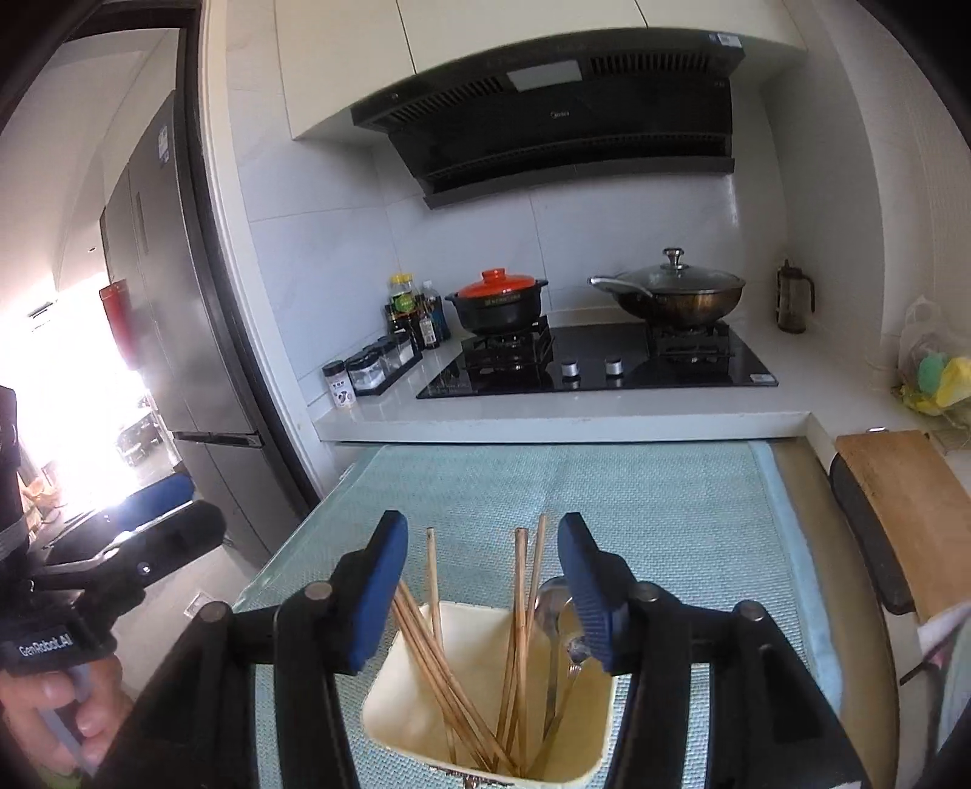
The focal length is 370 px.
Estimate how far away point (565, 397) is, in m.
0.671
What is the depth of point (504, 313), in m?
0.815
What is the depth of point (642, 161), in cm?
71.1
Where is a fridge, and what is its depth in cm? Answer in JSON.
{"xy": [193, 374], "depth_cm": 86.3}
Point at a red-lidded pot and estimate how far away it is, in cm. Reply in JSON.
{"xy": [504, 302], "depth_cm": 79.6}
